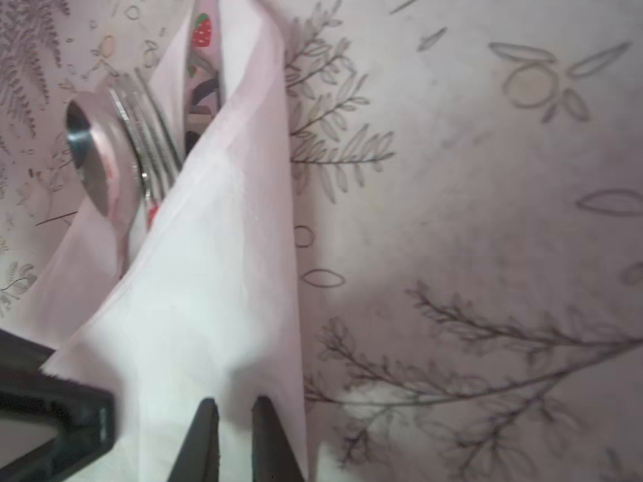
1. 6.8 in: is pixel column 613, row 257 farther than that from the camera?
nope
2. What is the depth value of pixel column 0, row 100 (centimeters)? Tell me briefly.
In this image, the depth of pixel column 0, row 100 is roughly 16.7 cm.
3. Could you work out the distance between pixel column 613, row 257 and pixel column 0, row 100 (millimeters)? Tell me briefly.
The Euclidean distance from pixel column 613, row 257 to pixel column 0, row 100 measures 251 mm.
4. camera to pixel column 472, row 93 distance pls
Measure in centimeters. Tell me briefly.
The depth of pixel column 472, row 93 is 8.2 cm.
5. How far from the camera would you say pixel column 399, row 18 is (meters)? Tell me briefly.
Along the camera's viewing axis, pixel column 399, row 18 is 0.086 m out.
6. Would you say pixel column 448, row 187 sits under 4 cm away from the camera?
nope
